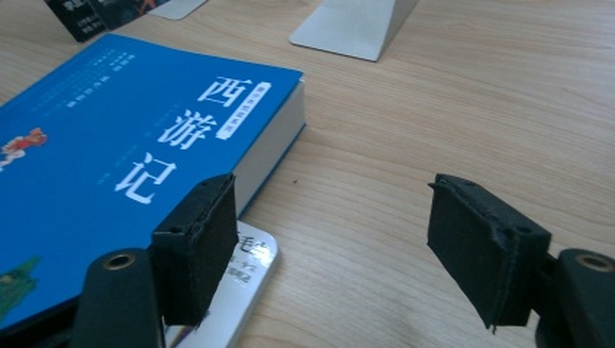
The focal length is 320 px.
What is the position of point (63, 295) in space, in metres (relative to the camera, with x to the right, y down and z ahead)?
(-0.079, 0.040, 0.102)

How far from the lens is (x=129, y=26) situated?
333 millimetres

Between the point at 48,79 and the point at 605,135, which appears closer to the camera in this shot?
the point at 605,135

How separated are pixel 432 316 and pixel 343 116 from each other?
132 mm

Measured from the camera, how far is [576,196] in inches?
6.42

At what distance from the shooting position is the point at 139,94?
0.186 metres

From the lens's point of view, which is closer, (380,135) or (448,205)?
(448,205)

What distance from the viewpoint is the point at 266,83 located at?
0.581 ft

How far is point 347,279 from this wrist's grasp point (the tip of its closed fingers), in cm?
6.1

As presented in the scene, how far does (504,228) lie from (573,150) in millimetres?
159

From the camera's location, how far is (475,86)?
21.8 centimetres

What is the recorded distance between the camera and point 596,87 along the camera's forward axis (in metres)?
0.205

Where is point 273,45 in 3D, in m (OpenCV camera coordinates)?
(-0.030, -0.113, 0.278)

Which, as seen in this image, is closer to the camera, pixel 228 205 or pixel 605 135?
pixel 228 205

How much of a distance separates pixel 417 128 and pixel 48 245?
20.1cm

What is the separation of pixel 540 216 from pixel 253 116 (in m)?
0.155

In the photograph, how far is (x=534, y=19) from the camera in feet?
0.835

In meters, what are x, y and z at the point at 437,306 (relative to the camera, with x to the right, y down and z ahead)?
(0.059, 0.060, 0.141)

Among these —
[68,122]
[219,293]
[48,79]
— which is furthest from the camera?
[48,79]

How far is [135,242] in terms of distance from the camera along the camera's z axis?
12.1 cm

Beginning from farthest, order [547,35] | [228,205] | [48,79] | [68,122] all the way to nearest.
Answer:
[547,35] → [48,79] → [68,122] → [228,205]

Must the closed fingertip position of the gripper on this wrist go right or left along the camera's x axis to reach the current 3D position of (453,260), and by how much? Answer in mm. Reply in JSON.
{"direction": "right", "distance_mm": 32}

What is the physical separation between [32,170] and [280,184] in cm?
12.7

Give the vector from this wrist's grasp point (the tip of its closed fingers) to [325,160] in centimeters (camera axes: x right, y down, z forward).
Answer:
(0.3, -1.5, 8.4)

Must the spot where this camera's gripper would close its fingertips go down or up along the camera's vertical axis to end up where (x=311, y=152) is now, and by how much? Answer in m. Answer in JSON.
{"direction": "up", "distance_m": 0.020}

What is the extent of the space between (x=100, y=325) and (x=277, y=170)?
0.494ft

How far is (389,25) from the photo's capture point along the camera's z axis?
255mm
